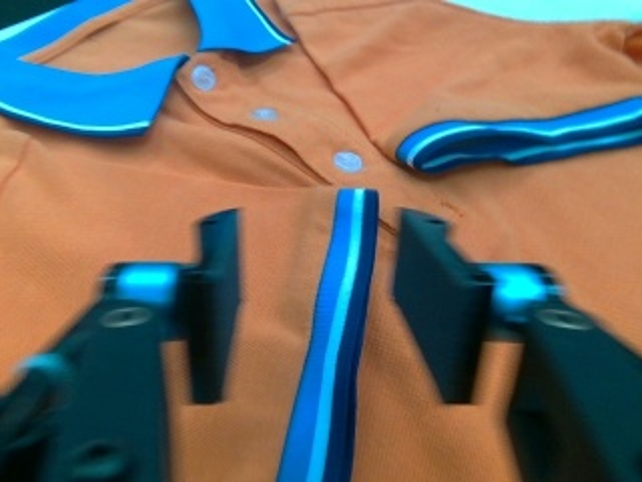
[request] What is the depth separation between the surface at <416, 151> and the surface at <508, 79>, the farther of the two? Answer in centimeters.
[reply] 6.0
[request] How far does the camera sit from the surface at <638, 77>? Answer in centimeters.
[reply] 23.8
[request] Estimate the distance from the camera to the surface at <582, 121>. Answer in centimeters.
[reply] 21.7
